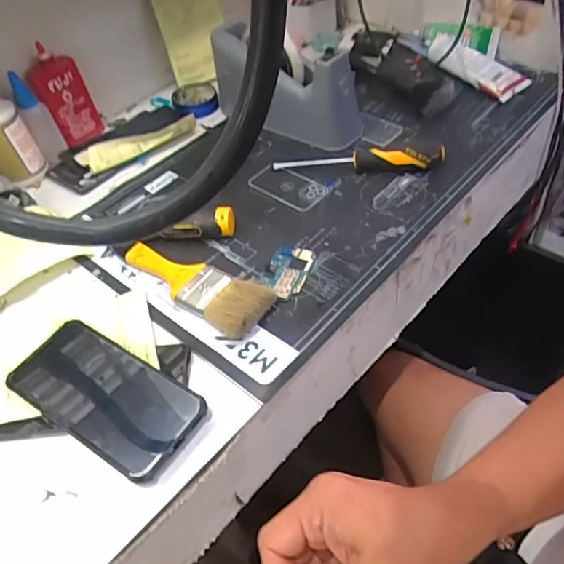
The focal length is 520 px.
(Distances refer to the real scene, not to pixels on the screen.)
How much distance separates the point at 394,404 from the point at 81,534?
40.9 cm

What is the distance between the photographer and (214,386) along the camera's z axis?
44.0 centimetres

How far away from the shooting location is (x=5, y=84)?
2.122ft

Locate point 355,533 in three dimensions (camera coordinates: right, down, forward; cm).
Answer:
(4.0, 13.6, 27.1)

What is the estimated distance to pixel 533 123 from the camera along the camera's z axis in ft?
1.987

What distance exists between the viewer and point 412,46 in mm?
803

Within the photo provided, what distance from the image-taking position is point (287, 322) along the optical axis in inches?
18.65

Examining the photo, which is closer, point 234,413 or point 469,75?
point 234,413

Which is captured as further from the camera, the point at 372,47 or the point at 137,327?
the point at 372,47

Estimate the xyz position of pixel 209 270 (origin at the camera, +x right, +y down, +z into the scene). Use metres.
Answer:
(-0.069, -0.011, 0.508)

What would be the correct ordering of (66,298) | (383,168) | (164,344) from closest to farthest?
1. (164,344)
2. (66,298)
3. (383,168)

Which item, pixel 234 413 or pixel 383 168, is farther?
pixel 383 168

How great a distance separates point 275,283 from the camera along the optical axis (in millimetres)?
502

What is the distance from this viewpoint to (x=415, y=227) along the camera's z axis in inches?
20.78

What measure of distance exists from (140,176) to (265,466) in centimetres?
38.7

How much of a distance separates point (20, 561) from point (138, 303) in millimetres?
229

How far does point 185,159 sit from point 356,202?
25.2 cm

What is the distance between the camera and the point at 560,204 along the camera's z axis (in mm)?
1144

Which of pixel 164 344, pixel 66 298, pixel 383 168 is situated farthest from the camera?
pixel 383 168

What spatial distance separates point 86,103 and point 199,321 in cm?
39.8

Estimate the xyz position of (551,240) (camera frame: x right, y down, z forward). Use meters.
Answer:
(0.617, -0.095, 1.135)

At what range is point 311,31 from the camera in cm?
86.5
